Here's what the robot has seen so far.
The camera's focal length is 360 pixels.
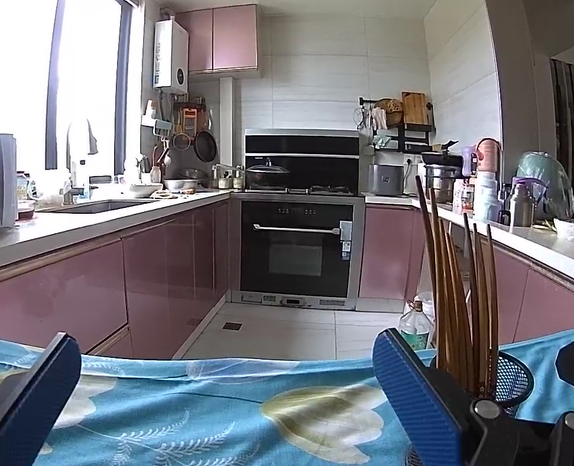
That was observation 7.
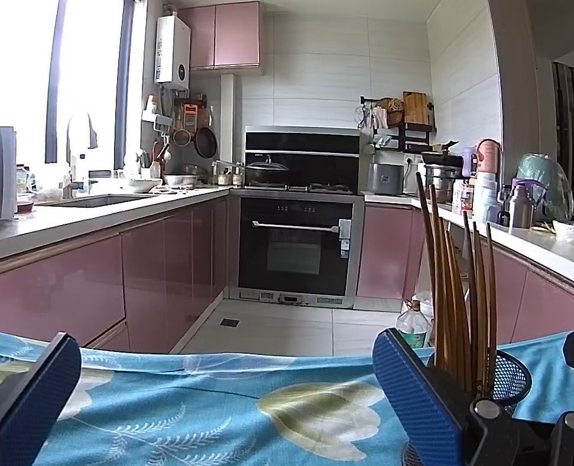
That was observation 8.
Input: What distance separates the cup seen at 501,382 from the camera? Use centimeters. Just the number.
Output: 25
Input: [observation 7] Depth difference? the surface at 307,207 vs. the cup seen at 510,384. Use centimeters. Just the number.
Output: 218
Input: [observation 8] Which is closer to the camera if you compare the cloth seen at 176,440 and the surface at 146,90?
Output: cloth seen at 176,440
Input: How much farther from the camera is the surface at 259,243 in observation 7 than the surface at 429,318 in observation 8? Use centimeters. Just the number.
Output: 75
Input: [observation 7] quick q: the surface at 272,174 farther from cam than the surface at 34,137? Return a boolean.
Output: true
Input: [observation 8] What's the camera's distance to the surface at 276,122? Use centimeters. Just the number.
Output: 289
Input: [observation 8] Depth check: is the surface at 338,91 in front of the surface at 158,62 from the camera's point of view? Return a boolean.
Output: false
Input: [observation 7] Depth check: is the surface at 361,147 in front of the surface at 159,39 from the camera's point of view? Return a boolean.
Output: false
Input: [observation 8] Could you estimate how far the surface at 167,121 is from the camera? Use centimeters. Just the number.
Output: 244
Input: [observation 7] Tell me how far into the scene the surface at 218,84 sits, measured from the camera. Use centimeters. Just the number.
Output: 283
